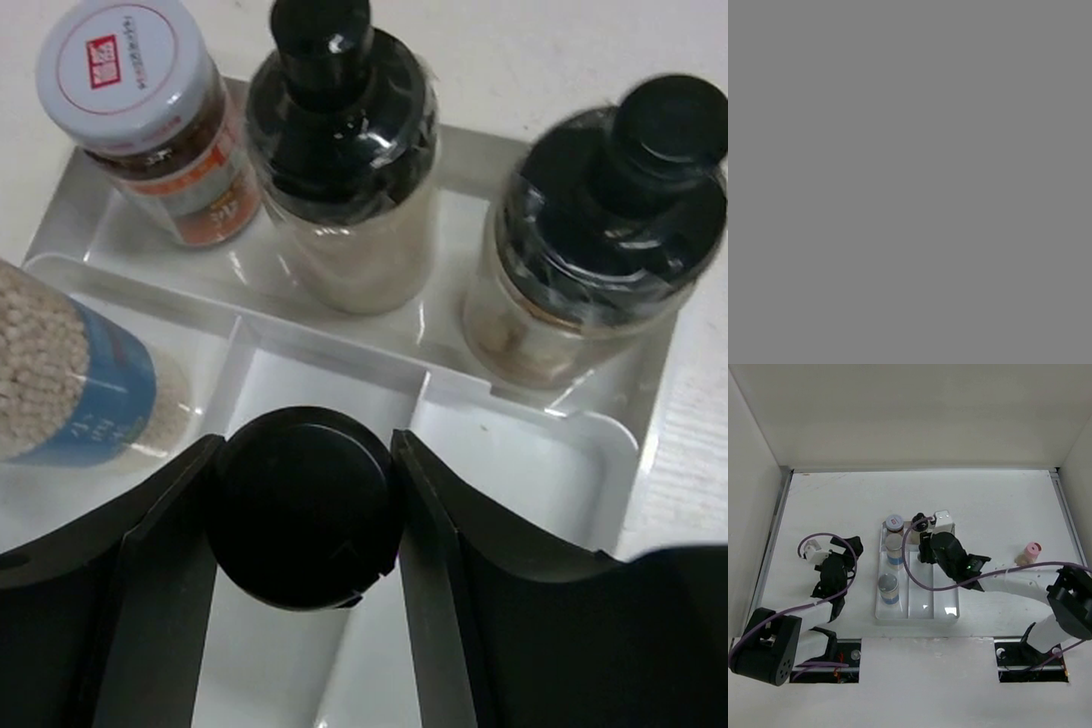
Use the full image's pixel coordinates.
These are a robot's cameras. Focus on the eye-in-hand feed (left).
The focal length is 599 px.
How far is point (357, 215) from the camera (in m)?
0.183
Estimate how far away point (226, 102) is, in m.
0.229
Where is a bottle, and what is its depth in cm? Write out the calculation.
Position in the image: (299, 486)
Edge pixels: (303, 407), (303, 610)
Size in the image = 610 - 407 = 203 px
Physical size ≈ 4.1 cm
Depth = focal length * physical size / size in the image = 599 * 4.1 / 203 = 12.1 cm
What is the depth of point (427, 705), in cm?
9.9
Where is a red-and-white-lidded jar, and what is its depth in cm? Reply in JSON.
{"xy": [130, 69], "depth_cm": 20.5}
